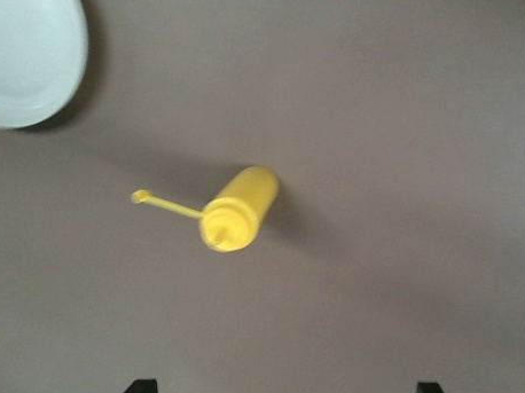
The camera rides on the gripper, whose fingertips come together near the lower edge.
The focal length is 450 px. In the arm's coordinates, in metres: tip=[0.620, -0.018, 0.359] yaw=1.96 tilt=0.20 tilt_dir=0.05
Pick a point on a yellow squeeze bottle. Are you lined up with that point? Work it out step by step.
Yellow squeeze bottle: at (232, 218)
Spot straight below the gripper: (328, 188)
Error right in the picture ≈ -0.075 m
Error up in the picture ≈ 0.005 m (measured parallel to the ground, though from here the point appears below the landing spot)
Picture right, in the arm's axes = (cos(yaw), sin(yaw)) = (cos(1.96), sin(1.96)) = (-0.379, 0.925)
Picture up, in the arm's axes = (-sin(yaw), cos(yaw)) = (-0.925, -0.379)
Move = error right × picture right + error up × picture up = -0.075 × (-0.379, 0.925) + 0.005 × (-0.925, -0.379) = (0.024, -0.071) m
Goal = tip + move = (0.620, -0.018) + (0.024, -0.071) = (0.644, -0.089) m
Distance to move = √(0.024² + (-0.071)²) = 0.075 m
Lined up (within 0.02 m)? 0.075 ≥ 0.02, so no
